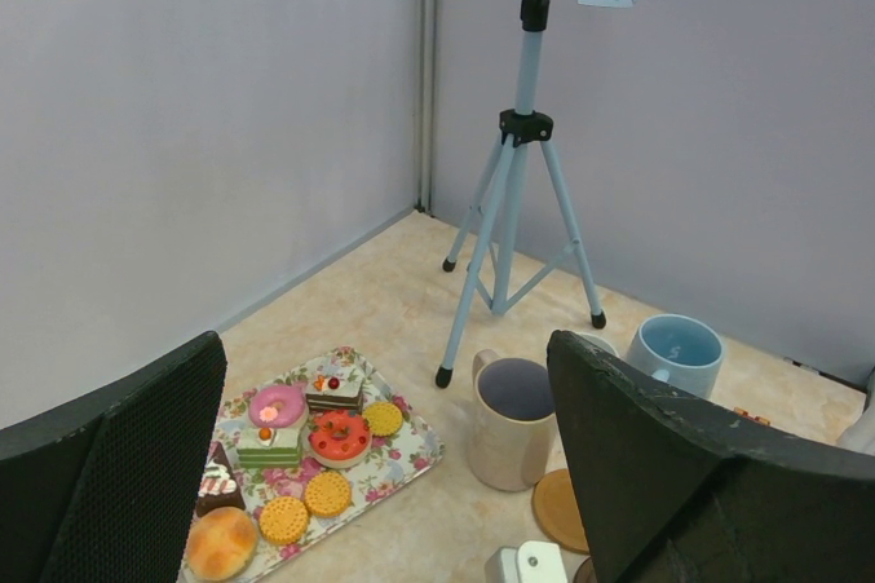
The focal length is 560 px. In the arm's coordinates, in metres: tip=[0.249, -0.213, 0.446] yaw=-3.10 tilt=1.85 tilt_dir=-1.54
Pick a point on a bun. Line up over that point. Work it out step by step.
Bun: at (221, 543)
Spot straight below the gripper: below the picture
Error right in the picture ≈ -0.167 m
Error up in the picture ≈ 0.168 m
Picture right, in the arm's axes = (cos(yaw), sin(yaw)) = (cos(-3.10), sin(-3.10)) = (-0.999, -0.042)
Picture up, in the arm's axes = (-sin(yaw), cos(yaw)) = (0.042, -0.999)
Move = error right × picture right + error up × picture up = -0.167 × (-0.999, -0.042) + 0.168 × (0.042, -0.999) = (0.174, -0.161) m
New position = tip + move = (0.249, -0.213) + (0.174, -0.161) = (0.423, -0.374) m
Length of the move = √(0.174² + (-0.161)²) = 0.237 m
Lined up before moving (within 0.02 m)? 0.237 ≥ 0.02, so no
